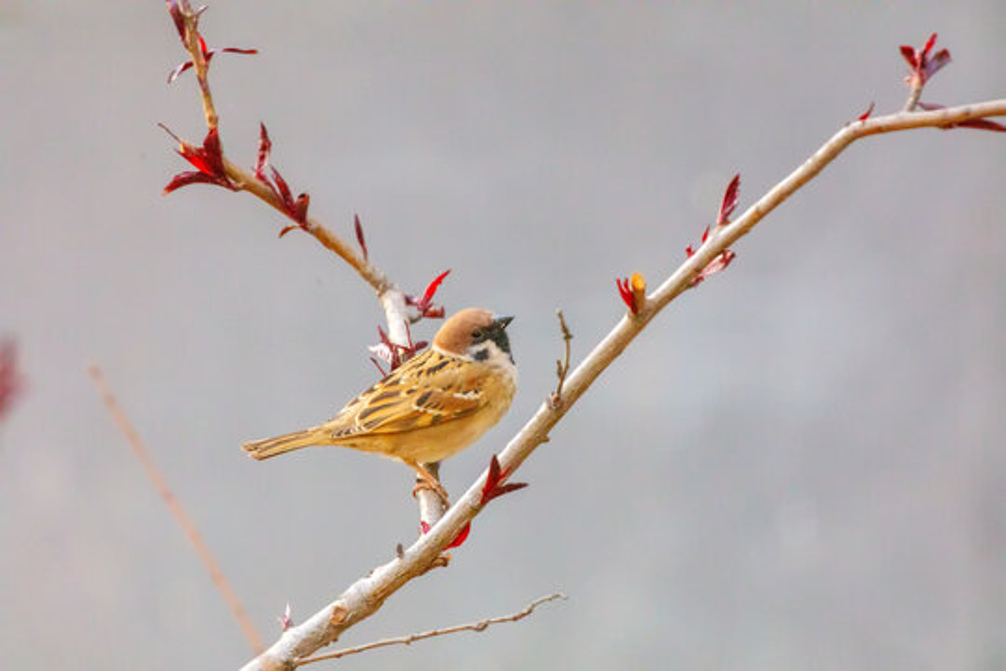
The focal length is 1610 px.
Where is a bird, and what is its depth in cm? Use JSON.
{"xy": [423, 401], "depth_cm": 69.1}
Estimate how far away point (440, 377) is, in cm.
70.1
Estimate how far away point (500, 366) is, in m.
0.708
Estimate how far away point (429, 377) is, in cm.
70.1
